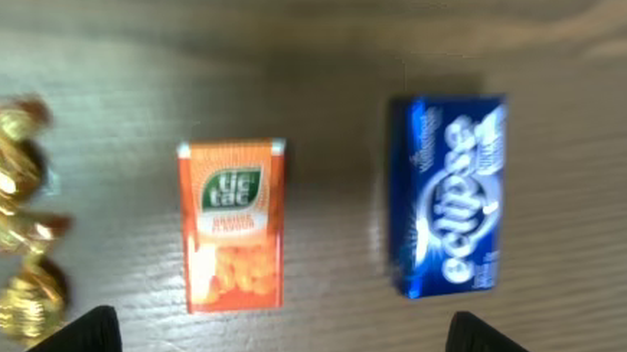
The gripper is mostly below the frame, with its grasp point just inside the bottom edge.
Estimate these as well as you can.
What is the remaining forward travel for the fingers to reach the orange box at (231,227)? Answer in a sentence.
Along where the gripper points, the separation between its tips and the orange box at (231,227) is 6.7 centimetres.
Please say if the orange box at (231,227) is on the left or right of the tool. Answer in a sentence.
Measured against the claw, the orange box at (231,227) lies left.
